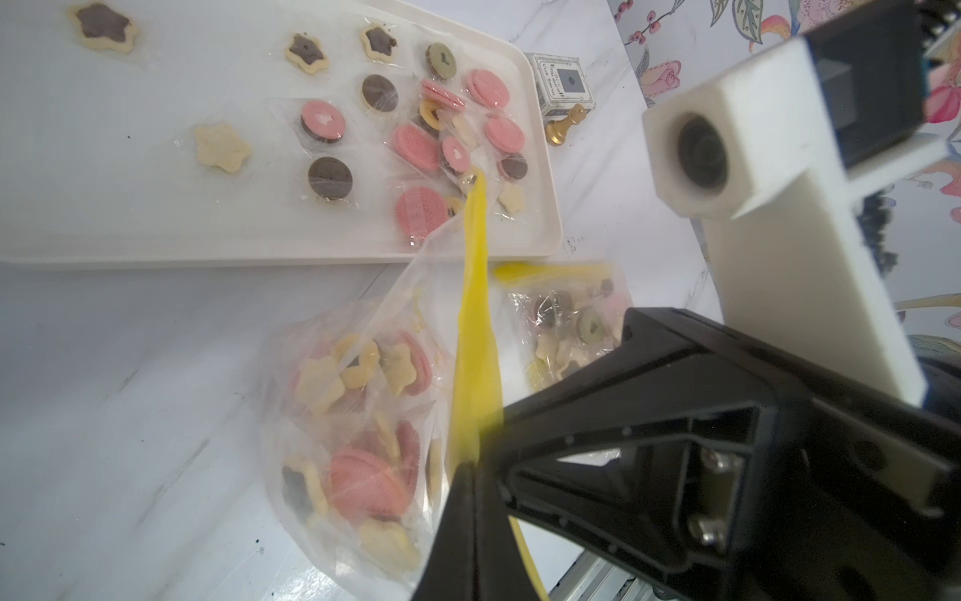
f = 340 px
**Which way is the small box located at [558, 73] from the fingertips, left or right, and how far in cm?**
10.0cm right

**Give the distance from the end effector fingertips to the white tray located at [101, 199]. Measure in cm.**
25.3cm

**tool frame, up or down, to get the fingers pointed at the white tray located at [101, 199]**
up

